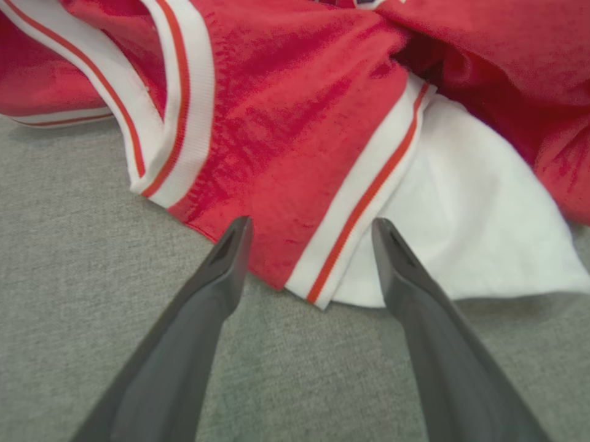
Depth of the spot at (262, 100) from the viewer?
119 mm
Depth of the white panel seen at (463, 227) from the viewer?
110 mm
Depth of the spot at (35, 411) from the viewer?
96 mm
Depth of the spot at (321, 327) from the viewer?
111 mm
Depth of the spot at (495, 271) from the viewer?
100 mm
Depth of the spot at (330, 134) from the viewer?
116 mm
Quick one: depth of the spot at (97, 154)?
156 mm
